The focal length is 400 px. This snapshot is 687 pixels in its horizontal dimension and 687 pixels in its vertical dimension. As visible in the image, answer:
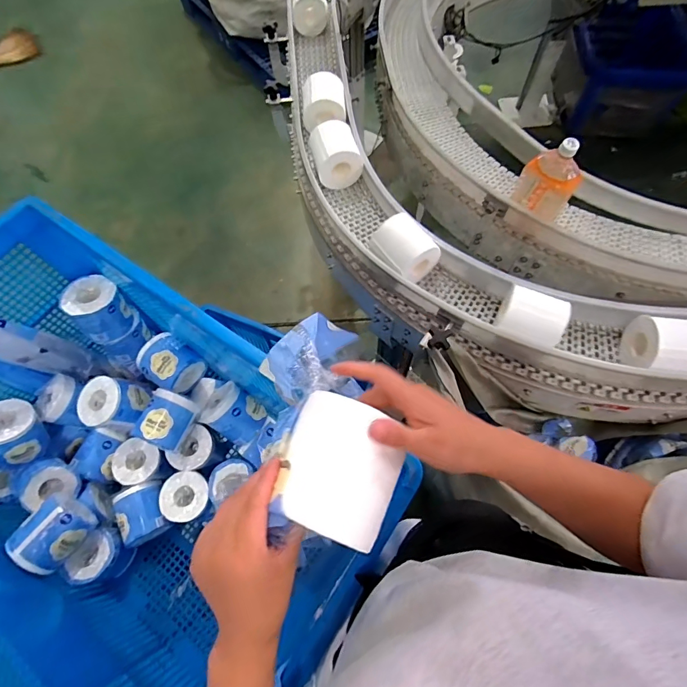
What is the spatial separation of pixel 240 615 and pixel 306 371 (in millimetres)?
202

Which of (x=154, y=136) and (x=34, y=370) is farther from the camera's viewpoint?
(x=154, y=136)

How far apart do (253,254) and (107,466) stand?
3.952 feet

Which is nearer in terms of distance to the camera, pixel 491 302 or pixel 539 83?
pixel 491 302

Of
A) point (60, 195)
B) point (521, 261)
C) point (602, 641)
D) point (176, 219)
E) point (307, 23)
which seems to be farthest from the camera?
point (60, 195)

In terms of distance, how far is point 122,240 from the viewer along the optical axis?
192.9 centimetres

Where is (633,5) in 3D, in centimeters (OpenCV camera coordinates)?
(122.5, -143.0, 167.2)

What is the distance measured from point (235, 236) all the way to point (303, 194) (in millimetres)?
995

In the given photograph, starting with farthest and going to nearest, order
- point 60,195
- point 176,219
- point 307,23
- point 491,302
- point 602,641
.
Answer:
point 60,195, point 176,219, point 307,23, point 491,302, point 602,641

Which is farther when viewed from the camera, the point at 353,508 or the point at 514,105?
the point at 514,105

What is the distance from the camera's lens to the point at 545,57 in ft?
6.074

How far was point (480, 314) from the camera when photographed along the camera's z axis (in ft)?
2.668

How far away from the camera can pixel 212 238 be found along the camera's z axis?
1.900 m

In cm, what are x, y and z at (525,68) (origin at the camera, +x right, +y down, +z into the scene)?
(91.4, -137.8, 198.1)

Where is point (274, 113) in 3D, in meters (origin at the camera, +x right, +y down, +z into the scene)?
(-0.197, -0.652, 1.121)

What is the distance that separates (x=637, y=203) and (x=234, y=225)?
157.6cm

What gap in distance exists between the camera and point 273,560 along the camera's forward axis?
0.302 m

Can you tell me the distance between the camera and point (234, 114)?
2.176m

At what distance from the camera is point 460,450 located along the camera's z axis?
0.314 meters

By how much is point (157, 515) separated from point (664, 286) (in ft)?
3.924

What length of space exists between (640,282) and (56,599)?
1323 mm

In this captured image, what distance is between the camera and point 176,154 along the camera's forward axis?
219.0 centimetres

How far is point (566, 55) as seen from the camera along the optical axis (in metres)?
1.927
